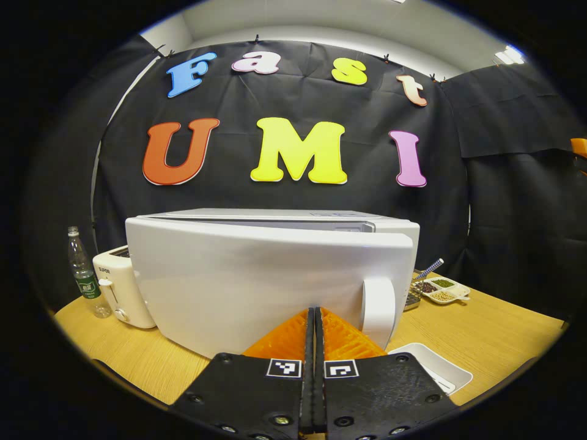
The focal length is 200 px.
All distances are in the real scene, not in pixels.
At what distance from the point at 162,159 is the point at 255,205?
0.440 metres

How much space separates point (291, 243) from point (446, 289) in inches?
20.59

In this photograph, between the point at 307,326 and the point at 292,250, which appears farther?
the point at 292,250

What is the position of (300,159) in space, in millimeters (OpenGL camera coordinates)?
(21, 247, -677)

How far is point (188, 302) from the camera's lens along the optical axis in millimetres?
161

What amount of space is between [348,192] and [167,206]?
672 mm

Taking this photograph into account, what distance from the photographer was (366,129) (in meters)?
0.700

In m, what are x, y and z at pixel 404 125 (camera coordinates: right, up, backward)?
(0.501, 0.510, -0.706)

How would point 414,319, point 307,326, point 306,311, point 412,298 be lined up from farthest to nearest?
1. point 412,298
2. point 414,319
3. point 306,311
4. point 307,326

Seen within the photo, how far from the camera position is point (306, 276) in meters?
0.148

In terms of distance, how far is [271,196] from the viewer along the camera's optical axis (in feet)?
2.205

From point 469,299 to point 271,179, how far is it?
0.734 meters

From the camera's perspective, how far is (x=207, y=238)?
5.99 inches

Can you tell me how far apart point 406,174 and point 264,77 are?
784mm

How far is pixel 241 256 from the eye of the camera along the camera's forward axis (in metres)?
0.151

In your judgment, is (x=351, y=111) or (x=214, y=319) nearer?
(x=214, y=319)

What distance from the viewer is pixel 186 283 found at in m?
0.158

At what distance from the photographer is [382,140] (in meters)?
0.698

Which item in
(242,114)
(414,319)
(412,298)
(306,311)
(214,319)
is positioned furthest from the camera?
(242,114)

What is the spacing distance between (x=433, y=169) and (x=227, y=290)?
960 mm

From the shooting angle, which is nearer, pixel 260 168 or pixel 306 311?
pixel 306 311

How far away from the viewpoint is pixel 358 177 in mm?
691

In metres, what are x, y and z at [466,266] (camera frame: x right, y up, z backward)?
(0.878, -0.275, -0.683)
